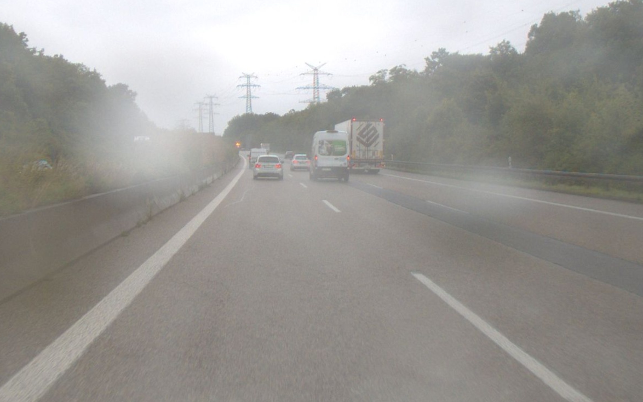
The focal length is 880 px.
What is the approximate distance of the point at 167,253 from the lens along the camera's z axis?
44.3 ft

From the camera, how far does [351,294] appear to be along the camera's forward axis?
9738 millimetres

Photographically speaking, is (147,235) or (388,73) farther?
(388,73)

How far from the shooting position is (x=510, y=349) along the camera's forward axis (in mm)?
7183

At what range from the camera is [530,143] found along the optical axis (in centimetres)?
5579

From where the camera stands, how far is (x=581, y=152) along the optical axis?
45138 mm

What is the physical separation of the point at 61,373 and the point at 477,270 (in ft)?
22.5

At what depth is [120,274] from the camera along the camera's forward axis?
36.6ft

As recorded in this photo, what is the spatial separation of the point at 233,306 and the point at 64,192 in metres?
5.02

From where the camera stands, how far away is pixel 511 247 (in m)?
15.1

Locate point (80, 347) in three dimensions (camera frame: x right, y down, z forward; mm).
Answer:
(-1905, 1099, 6980)

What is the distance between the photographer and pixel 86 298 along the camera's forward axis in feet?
30.7

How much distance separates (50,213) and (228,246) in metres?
3.65

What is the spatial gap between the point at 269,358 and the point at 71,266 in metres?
5.65

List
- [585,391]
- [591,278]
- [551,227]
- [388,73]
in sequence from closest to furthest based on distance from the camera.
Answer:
[585,391]
[591,278]
[551,227]
[388,73]

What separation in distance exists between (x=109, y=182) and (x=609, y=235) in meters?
9.61

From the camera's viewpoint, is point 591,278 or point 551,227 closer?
point 591,278

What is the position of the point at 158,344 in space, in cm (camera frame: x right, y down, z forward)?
(-131, 110, 713)

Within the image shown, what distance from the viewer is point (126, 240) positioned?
49.3ft

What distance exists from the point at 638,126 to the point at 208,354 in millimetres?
36954

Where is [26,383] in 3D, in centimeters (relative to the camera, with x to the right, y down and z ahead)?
(-195, 114, 584)

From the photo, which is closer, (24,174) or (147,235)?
(24,174)

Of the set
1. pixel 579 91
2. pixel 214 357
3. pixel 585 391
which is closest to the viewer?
pixel 585 391
